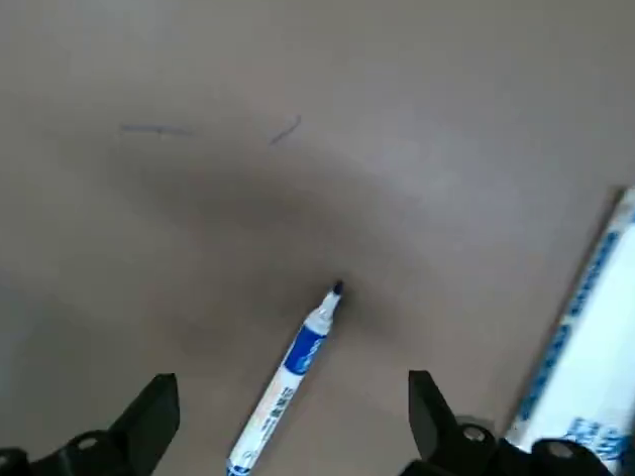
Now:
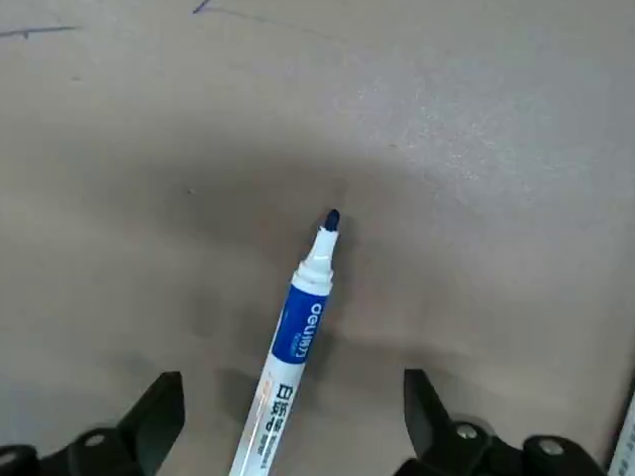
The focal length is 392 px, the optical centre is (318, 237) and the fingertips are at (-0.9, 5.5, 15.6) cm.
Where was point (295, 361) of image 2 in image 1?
[298, 373]
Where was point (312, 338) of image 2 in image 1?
[312, 360]
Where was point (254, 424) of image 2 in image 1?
[261, 411]
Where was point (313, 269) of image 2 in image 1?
[319, 317]
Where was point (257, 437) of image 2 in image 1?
[262, 420]
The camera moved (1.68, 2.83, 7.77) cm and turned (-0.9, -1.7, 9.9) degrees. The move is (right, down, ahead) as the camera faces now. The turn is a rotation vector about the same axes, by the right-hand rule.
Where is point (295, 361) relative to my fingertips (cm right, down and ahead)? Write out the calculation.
In image 1: (298, 373)
Lens distortion: small
Without the rotation = (298, 373) rotated by (0.9, 1.7, -9.9) degrees = (333, 367)
Parallax in x = 333 - 295 = 38 px
Pixels from centre = 333 - 318 = 15 px
Depth = (focal length * move right - pixels from centre * move ahead) / parallax = (392 * 1.68 - 15 * 7.77) / 38 = (658.56 - 116.55) / 38 = 542.01 / 38 = 14.3 cm
Right of the camera = (x - centre x) * depth / focal length = (295 - 318) * 14.3 / 392 = -0.8 cm
Down from the camera = (y - centre y) * depth / focal length = (361 - 237) * 14.3 / 392 = 4.5 cm
Offset = (right, down, depth) - fingertips = (-0.8, 4.5, 14.3) - (-0.9, 5.5, 15.6) = (0.1, -1.0, -1.3) cm
Between the fingers? maybe
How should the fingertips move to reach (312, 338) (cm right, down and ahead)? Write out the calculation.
In image 1: (312, 360)
Lens distortion: small
Without the rotation = (312, 360) rotated by (0.9, 1.7, -9.9) degrees = (344, 352)
Parallax in x = 344 - 312 = 32 px
Pixels from centre = 344 - 318 = 26 px
Depth = (focal length * move right - pixels from centre * move ahead) / parallax = (392 * 1.68 - 26 * 7.77) / 32 = (658.56 - 202.02) / 32 = 456.54 / 32 = 14.3 cm
Right of the camera = (x - centre x) * depth / focal length = (312 - 318) * 14.3 / 392 = -0.2 cm
Down from the camera = (y - centre y) * depth / focal length = (338 - 237) * 14.3 / 392 = 3.7 cm
Offset = (right, down, depth) - fingertips = (-0.2, 3.7, 14.3) - (-0.9, 5.5, 15.6) = (0.7, -1.8, -1.3) cm
Between the fingers? no
